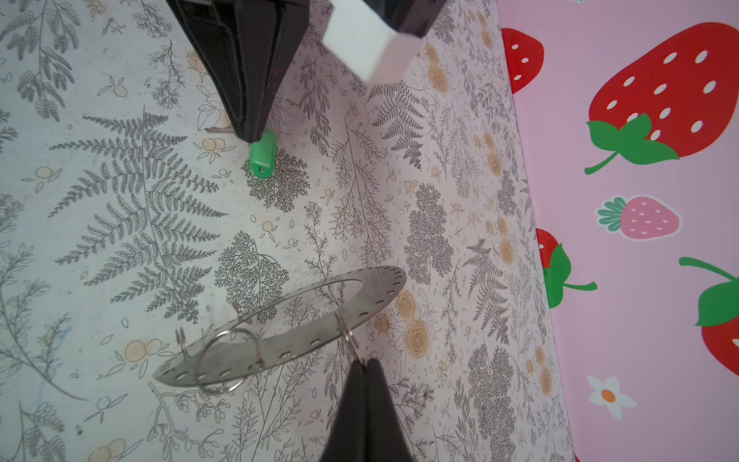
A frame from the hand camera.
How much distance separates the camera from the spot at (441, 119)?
16.3 in from the camera.
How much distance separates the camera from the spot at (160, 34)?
8.6 in from the camera.
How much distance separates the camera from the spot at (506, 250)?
18.1 in from the camera.
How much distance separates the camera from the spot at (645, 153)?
17.0 in from the camera.
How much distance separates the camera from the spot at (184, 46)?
9.0 in from the camera.
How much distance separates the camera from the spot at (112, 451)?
6.8 in from the camera.
